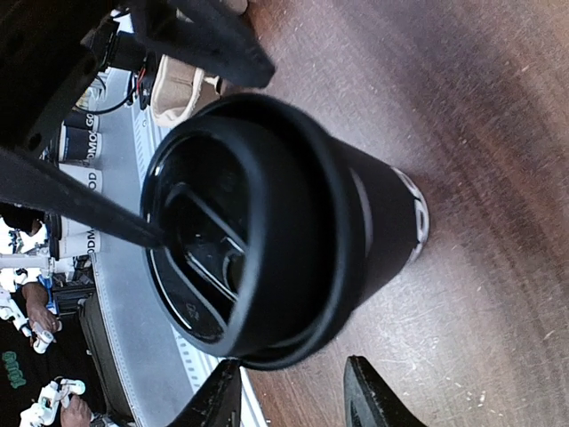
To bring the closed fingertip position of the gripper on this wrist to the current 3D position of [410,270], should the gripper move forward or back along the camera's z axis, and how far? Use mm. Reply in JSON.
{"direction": "forward", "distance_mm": 69}

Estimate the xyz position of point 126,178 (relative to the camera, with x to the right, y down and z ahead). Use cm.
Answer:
(-27.5, -5.6, 46.0)

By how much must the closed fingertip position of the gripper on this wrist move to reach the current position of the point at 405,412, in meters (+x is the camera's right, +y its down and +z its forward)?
(0.026, -0.006, -0.034)

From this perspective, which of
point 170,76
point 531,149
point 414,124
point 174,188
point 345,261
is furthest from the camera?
point 170,76

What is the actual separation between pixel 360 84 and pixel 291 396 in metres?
0.245

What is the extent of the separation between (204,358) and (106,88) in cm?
65.4

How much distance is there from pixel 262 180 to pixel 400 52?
0.505 ft

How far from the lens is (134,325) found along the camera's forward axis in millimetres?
460

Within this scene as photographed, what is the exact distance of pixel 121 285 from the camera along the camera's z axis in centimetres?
49.8

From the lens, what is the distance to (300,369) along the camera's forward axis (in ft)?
0.704

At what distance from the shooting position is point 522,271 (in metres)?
0.119

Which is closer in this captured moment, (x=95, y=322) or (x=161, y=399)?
(x=161, y=399)

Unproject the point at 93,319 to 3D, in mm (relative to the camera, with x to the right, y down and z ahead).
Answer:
(-631, 351, 792)

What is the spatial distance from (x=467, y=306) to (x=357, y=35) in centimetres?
18.4

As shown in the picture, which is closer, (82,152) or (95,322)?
(82,152)

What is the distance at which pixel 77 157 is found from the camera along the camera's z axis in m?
0.558

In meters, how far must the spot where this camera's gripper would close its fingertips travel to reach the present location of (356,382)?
0.023

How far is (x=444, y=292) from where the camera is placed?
0.483 feet

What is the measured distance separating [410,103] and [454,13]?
66mm

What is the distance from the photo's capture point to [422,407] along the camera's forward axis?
0.149 metres

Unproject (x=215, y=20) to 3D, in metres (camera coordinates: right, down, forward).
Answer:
(-0.024, -0.062, 0.082)

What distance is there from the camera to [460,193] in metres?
0.143

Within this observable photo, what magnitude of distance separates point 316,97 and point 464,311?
0.169 m

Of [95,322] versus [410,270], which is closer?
[410,270]

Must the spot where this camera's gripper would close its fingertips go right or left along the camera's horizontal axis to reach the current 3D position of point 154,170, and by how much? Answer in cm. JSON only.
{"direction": "left", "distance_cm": 4.5}

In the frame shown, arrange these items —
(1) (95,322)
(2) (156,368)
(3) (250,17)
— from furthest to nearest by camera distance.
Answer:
1. (1) (95,322)
2. (2) (156,368)
3. (3) (250,17)

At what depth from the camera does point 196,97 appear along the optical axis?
0.235 metres
